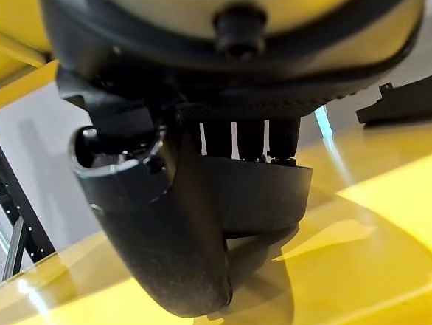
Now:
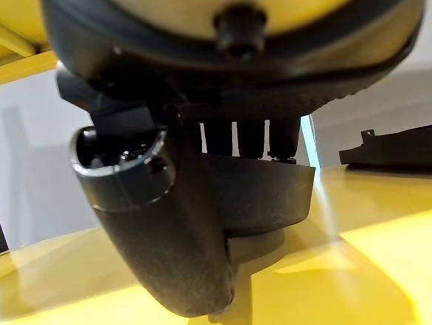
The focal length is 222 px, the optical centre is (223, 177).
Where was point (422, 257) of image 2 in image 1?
out of view
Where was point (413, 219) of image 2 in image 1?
out of view
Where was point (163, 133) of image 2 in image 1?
on the gripper
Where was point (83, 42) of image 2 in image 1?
on the gripper
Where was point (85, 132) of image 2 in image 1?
on the gripper
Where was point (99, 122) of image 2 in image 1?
on the gripper
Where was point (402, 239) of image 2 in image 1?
out of view
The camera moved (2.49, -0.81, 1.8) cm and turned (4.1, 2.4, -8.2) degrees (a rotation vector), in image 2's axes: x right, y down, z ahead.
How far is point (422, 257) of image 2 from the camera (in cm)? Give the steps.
In image 1: out of view, so can't triangulate
Depth by eye ≈ 8.3 cm
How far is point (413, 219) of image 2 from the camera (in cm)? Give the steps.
In image 1: out of view, so can't triangulate
Depth by eye ≈ 11.4 cm
